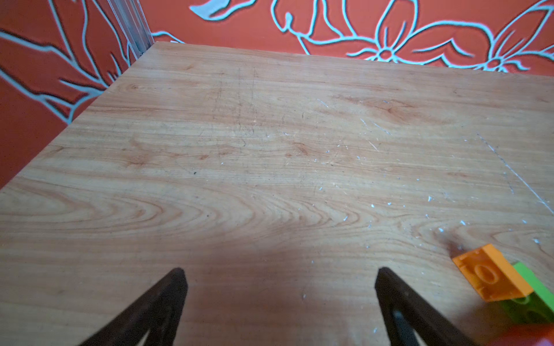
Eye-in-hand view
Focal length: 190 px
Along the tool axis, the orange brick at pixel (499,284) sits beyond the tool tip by 2.6 centimetres.
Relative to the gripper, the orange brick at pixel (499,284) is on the right.
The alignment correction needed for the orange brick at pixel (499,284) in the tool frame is 15.8 centimetres right and 4.5 centimetres down.
